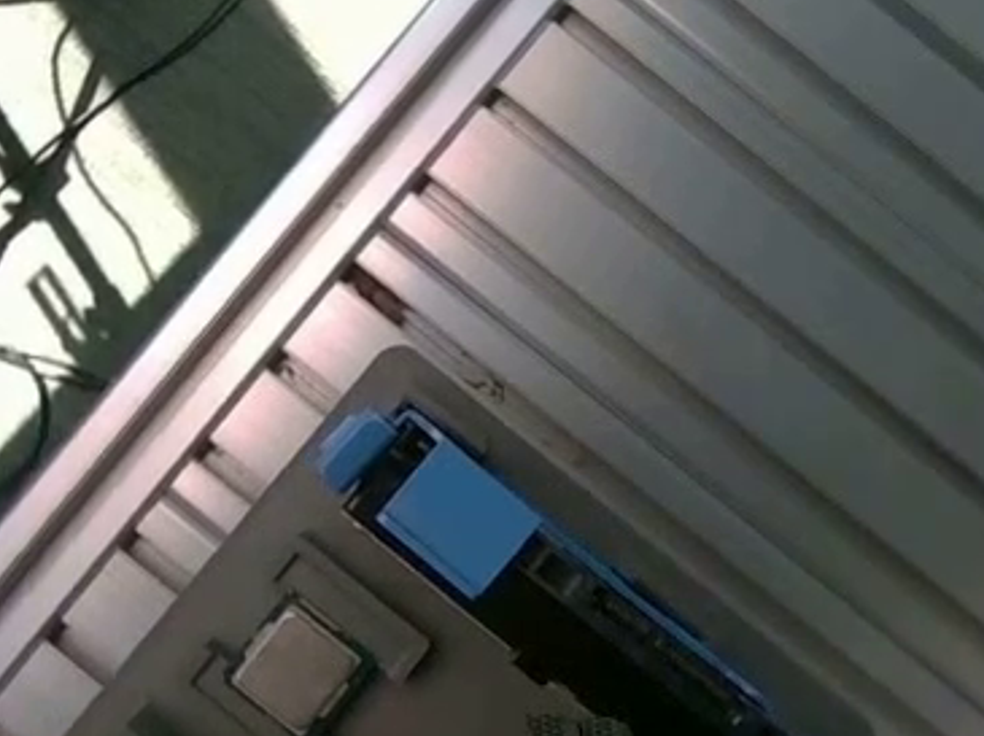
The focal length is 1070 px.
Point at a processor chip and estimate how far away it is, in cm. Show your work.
Position in the image: (297, 669)
Opposite edges: (254, 636), (336, 702)
Size in the image = √((336 − 254)² + (702 − 636)²) = 105 px
Physical size ≈ 3.4 cm
Distance = focal length × physical size ÷ size in the image = 1070 × 3.4 ÷ 105 = 34.6 cm
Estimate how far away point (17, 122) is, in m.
1.217
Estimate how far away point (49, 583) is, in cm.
36.7
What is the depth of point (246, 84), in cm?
122.9
